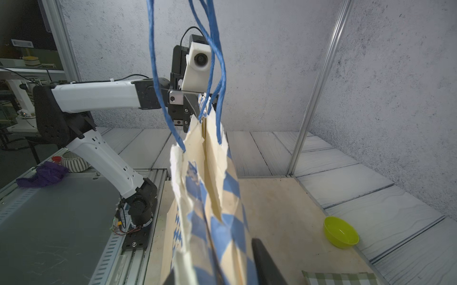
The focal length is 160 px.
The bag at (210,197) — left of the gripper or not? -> yep
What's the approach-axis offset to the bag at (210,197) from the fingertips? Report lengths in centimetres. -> 1.3 cm
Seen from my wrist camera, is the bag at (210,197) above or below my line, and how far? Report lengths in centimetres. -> up 2.1 cm
